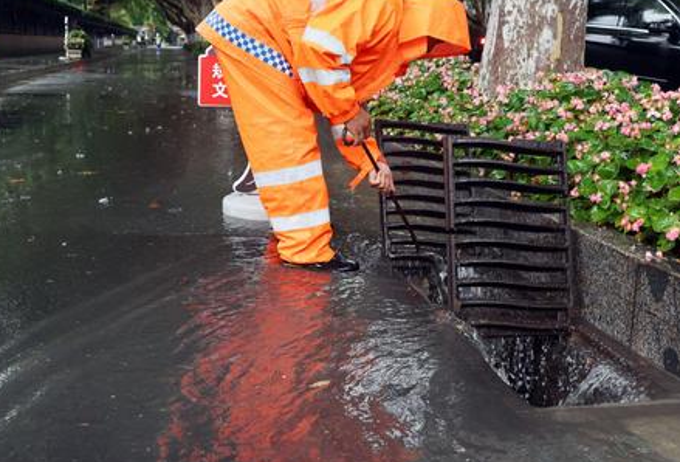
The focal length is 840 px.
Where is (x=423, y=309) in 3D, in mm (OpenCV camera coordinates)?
(382, 356, 3799)

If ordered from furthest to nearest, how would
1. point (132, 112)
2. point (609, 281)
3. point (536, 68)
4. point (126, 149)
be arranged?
point (132, 112), point (126, 149), point (536, 68), point (609, 281)

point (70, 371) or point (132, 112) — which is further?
point (132, 112)

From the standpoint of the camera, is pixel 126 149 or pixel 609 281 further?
pixel 126 149

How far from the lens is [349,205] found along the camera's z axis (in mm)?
6156

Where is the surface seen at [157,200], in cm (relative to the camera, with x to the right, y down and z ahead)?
(-132, -22, 621)

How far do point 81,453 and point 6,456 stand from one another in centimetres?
21

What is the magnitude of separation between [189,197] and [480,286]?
3161 millimetres

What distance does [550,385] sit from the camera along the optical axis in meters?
3.91

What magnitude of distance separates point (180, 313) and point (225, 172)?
153 inches

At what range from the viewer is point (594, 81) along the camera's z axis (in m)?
5.28

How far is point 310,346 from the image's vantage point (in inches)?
131

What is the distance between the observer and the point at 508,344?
394 cm

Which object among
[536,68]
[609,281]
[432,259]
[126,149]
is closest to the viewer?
[609,281]

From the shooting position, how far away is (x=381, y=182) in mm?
4015

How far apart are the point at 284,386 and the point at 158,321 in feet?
2.89

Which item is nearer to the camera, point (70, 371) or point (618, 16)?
point (70, 371)

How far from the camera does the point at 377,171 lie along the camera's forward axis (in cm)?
406

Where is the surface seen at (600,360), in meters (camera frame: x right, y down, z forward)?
(1.11, 0.55, 3.51)

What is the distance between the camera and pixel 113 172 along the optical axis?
7344 millimetres

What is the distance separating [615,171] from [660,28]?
6.50 meters

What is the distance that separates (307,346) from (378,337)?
0.31m

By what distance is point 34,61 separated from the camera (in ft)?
87.1
